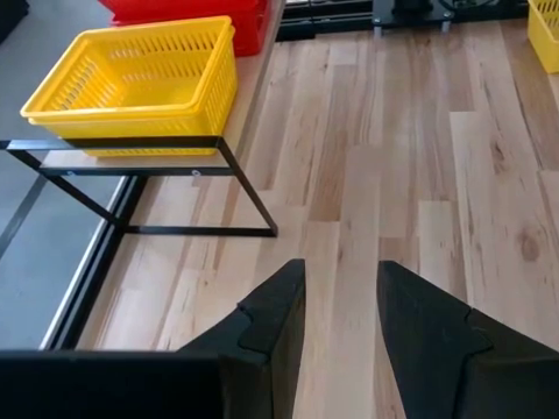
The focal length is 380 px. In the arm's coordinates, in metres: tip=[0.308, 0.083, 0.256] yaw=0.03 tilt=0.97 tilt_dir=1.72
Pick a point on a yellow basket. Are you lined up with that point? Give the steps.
Yellow basket: pixel (141, 80)
Going straight down, the gripper lands at: (381, 411)
Error right in the image ≈ -0.207 m
Error up in the image ≈ 0.280 m
Image right, in the arm's axes = (cos(yaw), sin(yaw)) = (cos(0.03), sin(0.03)) = (1.000, 0.030)
Image up, in the arm's axes = (-sin(yaw), cos(yaw)) = (-0.030, 1.000)
Move = error right × image right + error up × image up = -0.207 × (1.000, 0.030) + 0.280 × (-0.030, 1.000) = (-0.215, 0.274) m
Goal = tip + move = (0.308, 0.083) + (-0.215, 0.274) = (0.093, 0.357) m
Length of the move = √((-0.215)² + 0.274²) = 0.348 m
Lined up (within 0.02 m)? 0.348 ≥ 0.02, so no
